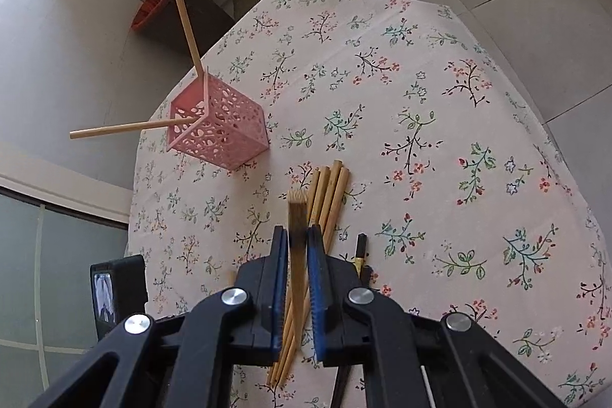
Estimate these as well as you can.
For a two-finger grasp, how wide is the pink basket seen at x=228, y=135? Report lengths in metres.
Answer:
0.093 metres
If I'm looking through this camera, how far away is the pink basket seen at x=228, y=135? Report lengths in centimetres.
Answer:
Maybe 34.0 centimetres.
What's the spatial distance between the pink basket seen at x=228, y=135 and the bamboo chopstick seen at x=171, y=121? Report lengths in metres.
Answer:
My estimate is 0.072 metres.
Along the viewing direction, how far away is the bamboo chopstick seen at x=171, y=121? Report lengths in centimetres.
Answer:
That's 34.3 centimetres.
